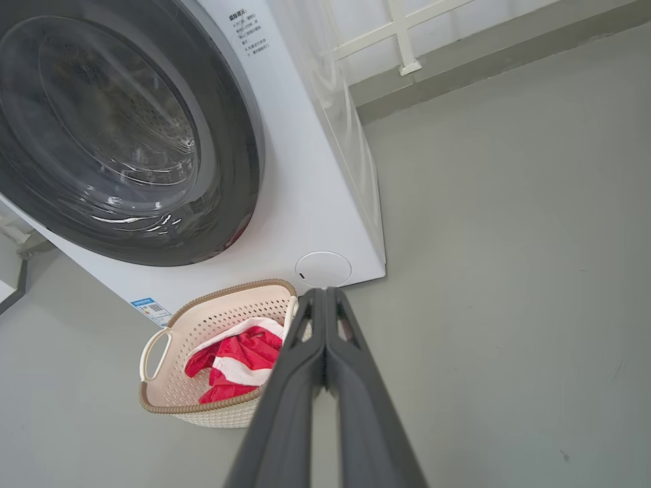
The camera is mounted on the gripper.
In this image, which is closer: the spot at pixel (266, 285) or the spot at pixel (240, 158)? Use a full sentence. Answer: Measured from the camera, the closer of the spot at pixel (266, 285) and the spot at pixel (240, 158) is the spot at pixel (240, 158).
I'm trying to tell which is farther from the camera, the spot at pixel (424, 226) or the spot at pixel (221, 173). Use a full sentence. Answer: As for the spot at pixel (424, 226) and the spot at pixel (221, 173), the farther away is the spot at pixel (424, 226).
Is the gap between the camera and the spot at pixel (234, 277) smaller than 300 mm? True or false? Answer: false
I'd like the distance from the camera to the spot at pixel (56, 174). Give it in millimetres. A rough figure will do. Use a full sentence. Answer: The distance from the camera to the spot at pixel (56, 174) comes out to 557 mm.
